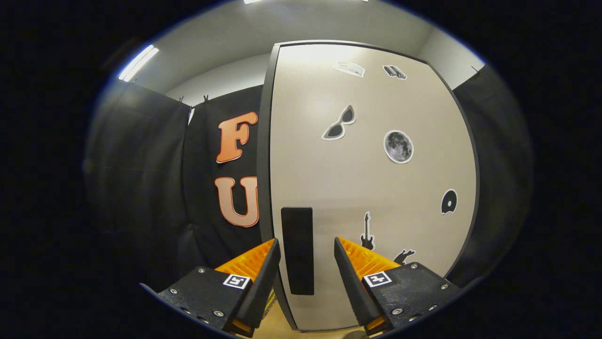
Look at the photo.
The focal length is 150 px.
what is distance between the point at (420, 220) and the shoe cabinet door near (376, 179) 9.1 centimetres
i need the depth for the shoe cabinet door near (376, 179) 16.1 centimetres
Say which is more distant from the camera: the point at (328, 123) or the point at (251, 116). the point at (251, 116)
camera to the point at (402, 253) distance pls 14.8 centimetres
